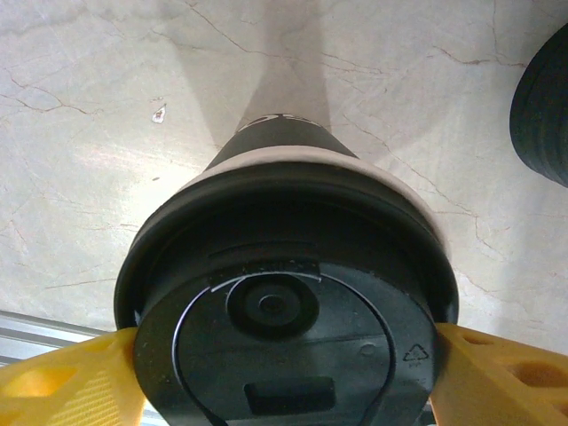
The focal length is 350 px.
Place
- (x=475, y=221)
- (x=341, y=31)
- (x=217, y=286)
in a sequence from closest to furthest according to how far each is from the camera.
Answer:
(x=217, y=286)
(x=341, y=31)
(x=475, y=221)

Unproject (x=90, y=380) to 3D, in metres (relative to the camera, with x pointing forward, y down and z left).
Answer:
(0.067, 0.032, 0.036)

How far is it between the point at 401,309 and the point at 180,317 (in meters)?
0.044

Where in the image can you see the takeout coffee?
[284, 146]

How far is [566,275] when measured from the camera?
232 mm

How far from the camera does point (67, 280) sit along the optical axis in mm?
226

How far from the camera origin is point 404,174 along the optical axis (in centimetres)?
19.7

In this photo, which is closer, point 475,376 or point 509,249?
point 475,376

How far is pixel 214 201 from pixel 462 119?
0.163m

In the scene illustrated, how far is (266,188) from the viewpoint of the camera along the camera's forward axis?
7.2 cm

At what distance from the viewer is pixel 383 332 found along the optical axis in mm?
72

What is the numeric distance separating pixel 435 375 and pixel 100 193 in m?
0.189

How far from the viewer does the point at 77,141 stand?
184mm

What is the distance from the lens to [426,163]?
0.636 feet

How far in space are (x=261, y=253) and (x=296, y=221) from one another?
0.011 meters

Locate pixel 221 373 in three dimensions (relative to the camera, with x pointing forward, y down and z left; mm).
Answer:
(77, 36, 13)

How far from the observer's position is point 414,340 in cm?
7.4
